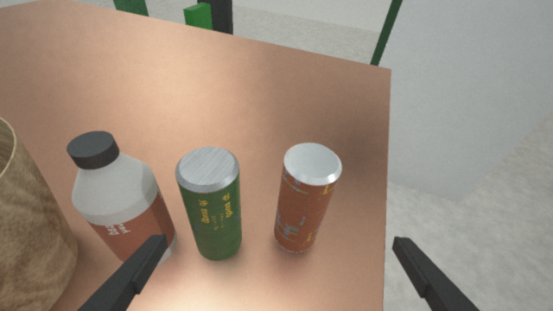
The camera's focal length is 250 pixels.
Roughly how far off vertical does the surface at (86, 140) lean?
Roughly 90 degrees.

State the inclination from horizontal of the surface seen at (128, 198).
Roughly 59 degrees.

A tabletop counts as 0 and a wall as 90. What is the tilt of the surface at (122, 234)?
Roughly 90 degrees.

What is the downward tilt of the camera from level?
Roughly 44 degrees.

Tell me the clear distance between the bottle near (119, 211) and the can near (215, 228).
Roughly 24 millimetres.

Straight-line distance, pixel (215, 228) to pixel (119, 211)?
Roughly 80 millimetres.

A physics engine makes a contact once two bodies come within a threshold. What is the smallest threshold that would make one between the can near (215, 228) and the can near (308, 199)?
Roughly 40 millimetres.

